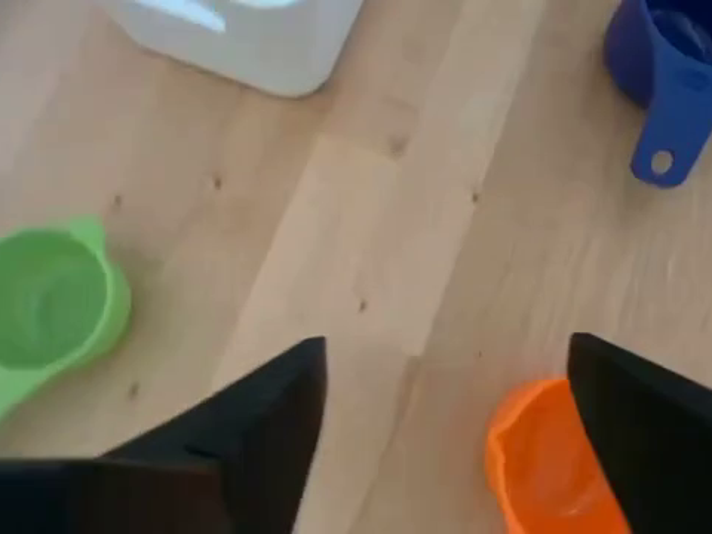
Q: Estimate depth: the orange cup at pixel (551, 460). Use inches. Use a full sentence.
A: The orange cup at pixel (551, 460) is at a depth of 8.8 inches.
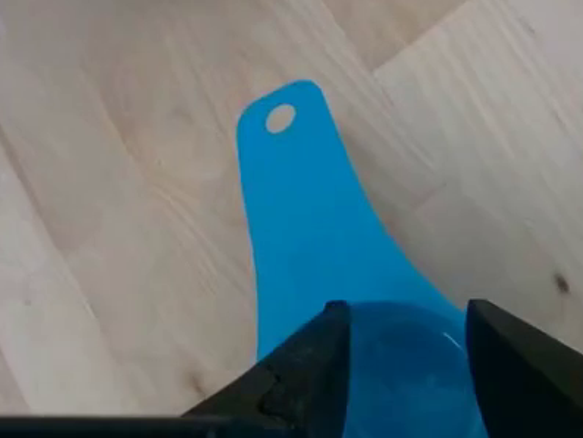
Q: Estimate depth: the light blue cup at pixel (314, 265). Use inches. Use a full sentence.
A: The light blue cup at pixel (314, 265) is at a depth of 5.6 inches.
